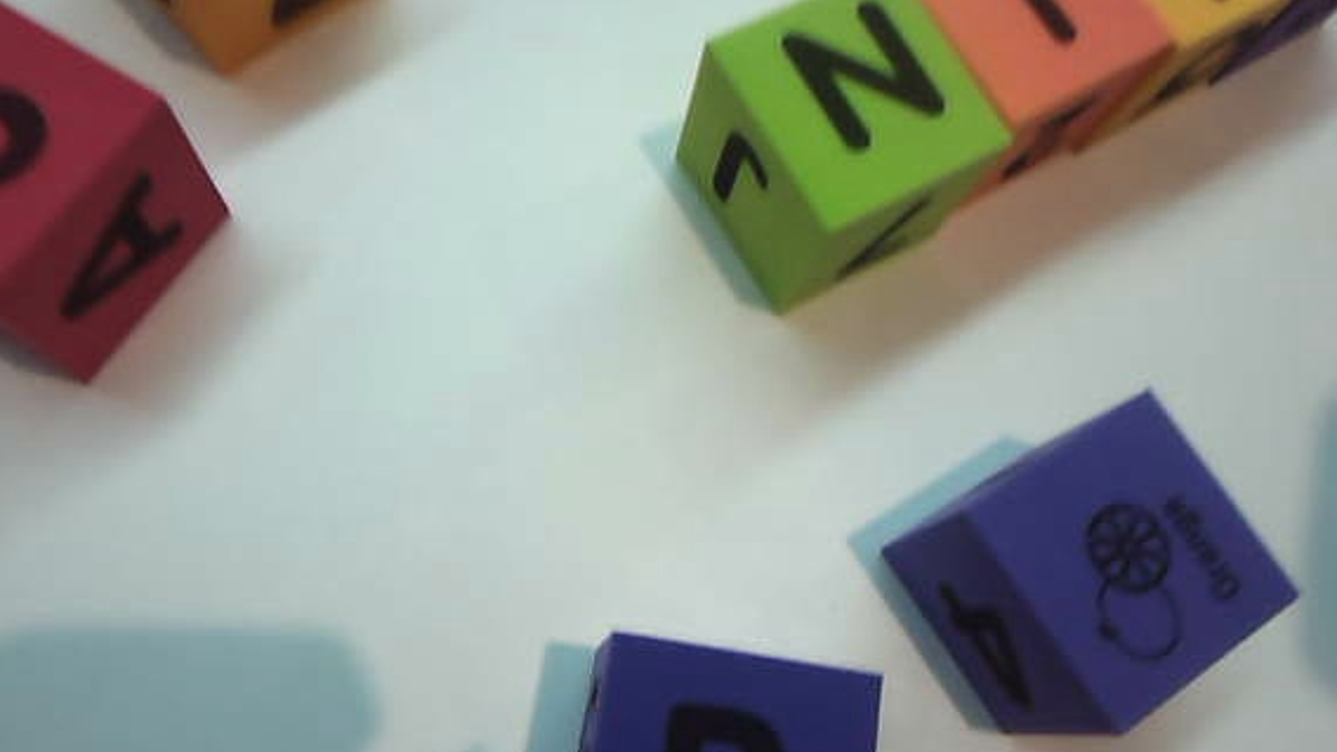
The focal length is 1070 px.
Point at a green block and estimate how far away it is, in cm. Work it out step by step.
Position in the image: (840, 126)
Edges: (712, 207), (953, 51)
Span in the image = sqrt((953 - 712)^2 + (207 - 51)^2) = 287 px
Physical span: about 6.7 cm
Distance = focal length * physical span / span in the image = 1070 * 6.7 / 287 = 25.0 cm
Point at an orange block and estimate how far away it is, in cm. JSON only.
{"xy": [1043, 15], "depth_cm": 24.7}
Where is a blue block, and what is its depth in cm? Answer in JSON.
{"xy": [699, 729], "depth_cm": 18.8}
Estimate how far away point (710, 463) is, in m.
0.255
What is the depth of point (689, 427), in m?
0.257
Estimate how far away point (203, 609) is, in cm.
22.7
